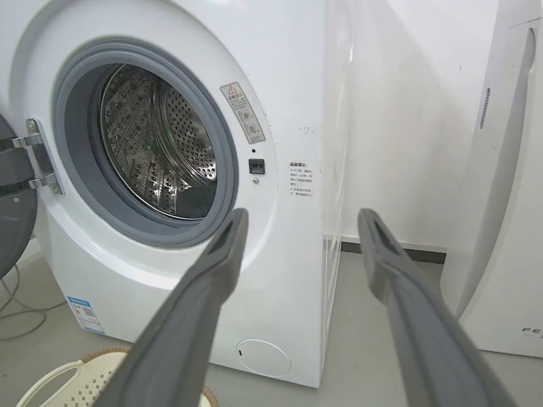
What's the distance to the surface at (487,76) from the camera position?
49.4 cm

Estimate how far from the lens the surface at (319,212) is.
37.6 cm

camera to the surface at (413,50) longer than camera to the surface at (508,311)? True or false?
True

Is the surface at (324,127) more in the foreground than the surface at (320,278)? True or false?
True

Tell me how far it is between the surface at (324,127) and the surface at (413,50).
53.2 cm

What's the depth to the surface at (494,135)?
46.5 cm

